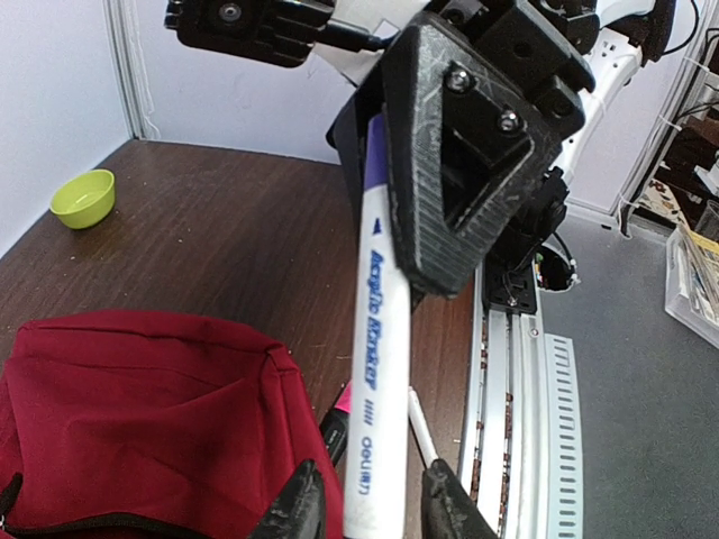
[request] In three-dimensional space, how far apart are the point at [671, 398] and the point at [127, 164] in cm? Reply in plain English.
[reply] Somewhere around 94.0 cm.
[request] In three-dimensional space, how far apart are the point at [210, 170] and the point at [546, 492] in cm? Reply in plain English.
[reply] Somewhere around 64.9 cm.
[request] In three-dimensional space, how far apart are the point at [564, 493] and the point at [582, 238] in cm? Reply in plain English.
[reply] Somewhere around 41.1 cm.
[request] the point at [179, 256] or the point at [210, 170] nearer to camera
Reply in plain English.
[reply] Looks like the point at [179, 256].
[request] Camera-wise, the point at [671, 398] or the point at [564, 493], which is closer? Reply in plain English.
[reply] Closer: the point at [564, 493]
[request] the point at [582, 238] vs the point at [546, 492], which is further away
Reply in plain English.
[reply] I'd go with the point at [582, 238].
